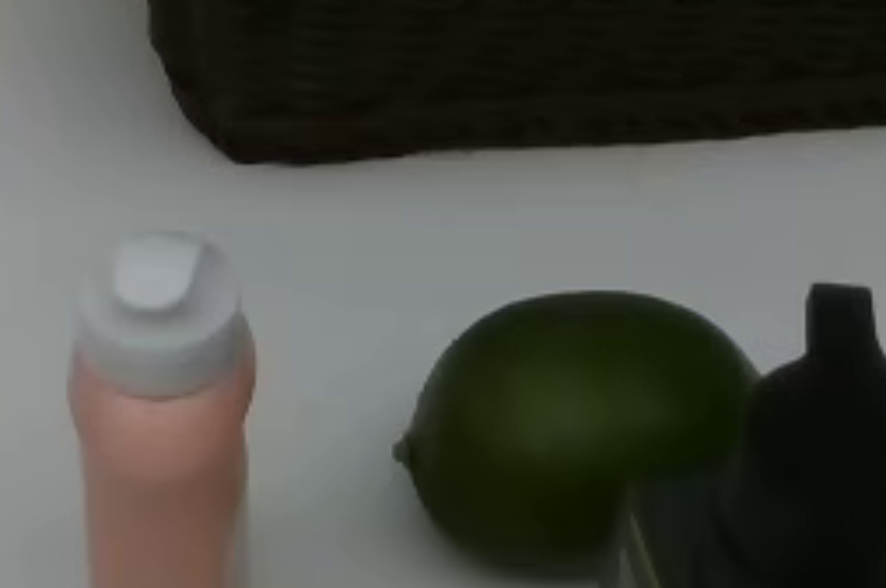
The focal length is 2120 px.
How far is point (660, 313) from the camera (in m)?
0.45
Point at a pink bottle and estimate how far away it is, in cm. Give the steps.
Location: (166, 533)
Opposite edges: (82, 488), (246, 488)
Apparent size = 246 − 82 = 164 px
True size ≈ 3.0 cm
Distance = focal length × true size / apparent size = 2120 × 3.0 / 164 = 38.8 cm
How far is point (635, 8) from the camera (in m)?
0.50
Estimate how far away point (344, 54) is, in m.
0.51
